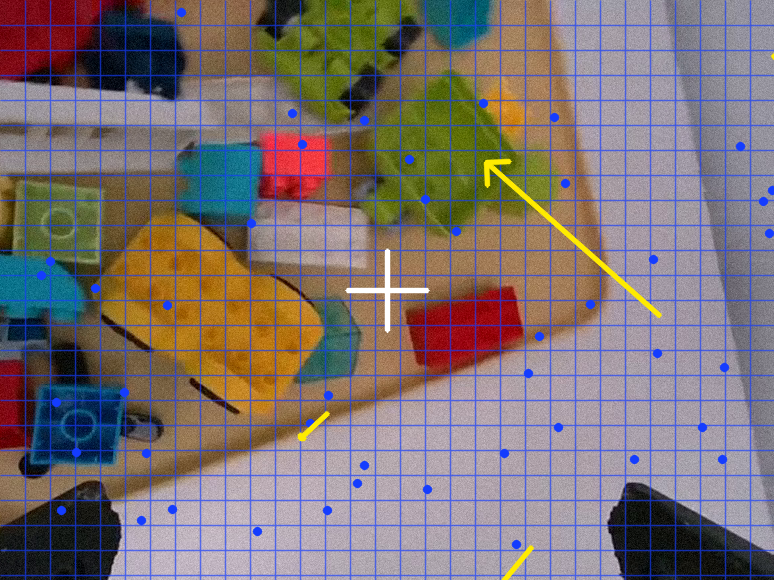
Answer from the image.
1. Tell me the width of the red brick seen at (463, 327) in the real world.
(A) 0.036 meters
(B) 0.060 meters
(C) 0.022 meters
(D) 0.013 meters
(A)
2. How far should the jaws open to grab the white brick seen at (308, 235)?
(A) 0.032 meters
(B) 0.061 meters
(A)
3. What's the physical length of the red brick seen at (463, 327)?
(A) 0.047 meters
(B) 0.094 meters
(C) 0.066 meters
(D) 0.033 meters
(C)
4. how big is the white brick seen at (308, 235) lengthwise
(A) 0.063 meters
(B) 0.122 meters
(A)
